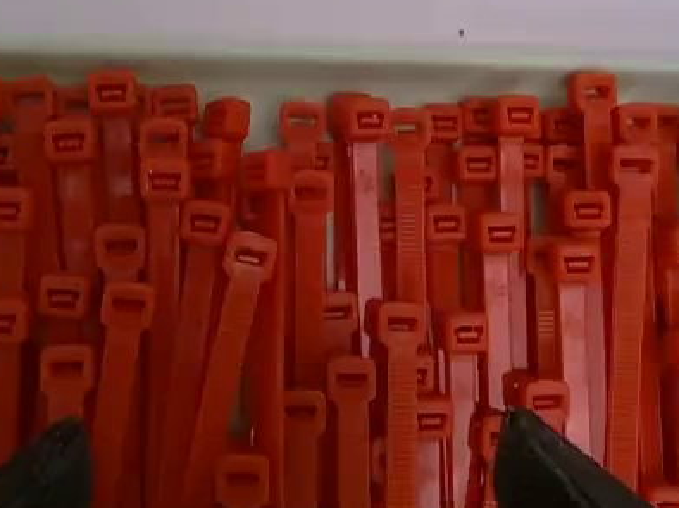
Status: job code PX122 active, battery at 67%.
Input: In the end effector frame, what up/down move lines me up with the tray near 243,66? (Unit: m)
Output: 0.037 m up
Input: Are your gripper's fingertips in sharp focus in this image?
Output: No, they look blurry
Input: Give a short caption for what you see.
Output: Red cable ties packed in a pale container
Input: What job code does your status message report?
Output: The status message reports job code PX122.
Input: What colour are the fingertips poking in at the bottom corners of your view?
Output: Black or very dark
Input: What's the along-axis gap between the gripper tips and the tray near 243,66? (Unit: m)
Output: 0.068 m
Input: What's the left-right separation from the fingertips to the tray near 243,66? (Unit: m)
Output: 0.011 m left
